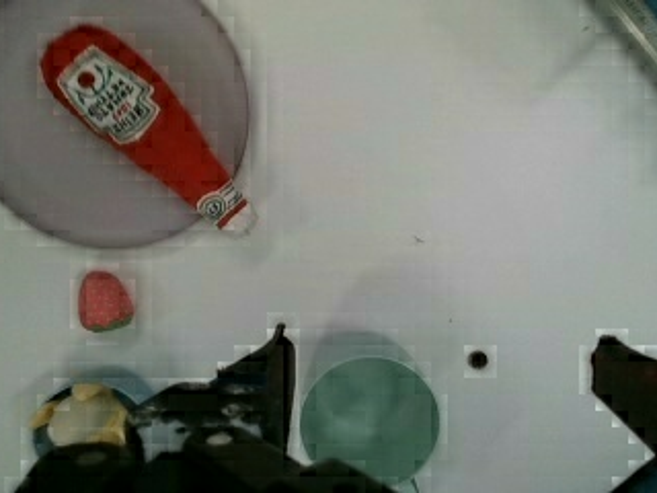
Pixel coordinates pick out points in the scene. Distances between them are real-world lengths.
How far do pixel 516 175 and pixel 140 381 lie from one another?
0.374 metres

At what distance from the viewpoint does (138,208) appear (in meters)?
0.541

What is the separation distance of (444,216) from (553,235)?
97 mm

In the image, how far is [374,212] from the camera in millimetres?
561

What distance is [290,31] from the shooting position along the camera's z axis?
554mm

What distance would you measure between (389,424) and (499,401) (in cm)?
9.8

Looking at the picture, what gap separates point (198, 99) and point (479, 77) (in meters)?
0.247

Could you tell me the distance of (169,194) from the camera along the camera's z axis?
1.774 ft

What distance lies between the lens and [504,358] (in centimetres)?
55.4

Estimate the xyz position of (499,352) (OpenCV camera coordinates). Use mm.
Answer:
(149, 92, 555)

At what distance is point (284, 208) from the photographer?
55.6cm

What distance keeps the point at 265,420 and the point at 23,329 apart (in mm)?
505

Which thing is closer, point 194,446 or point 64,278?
point 194,446

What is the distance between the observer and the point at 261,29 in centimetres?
55.1

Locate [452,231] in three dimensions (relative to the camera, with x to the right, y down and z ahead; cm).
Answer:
(11.0, -1.4, 56.2)

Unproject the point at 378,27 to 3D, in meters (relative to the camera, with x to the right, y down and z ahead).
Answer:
(0.044, -0.193, 0.559)

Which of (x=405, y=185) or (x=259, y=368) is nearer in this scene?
(x=259, y=368)

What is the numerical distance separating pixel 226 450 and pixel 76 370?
1.630 feet

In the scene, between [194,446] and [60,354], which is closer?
[194,446]

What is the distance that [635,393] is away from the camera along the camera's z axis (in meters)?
0.146

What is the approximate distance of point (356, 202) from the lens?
0.560 meters
